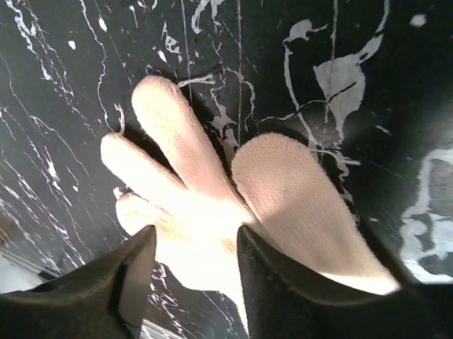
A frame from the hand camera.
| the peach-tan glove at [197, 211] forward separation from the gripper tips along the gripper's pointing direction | 1.1 cm |
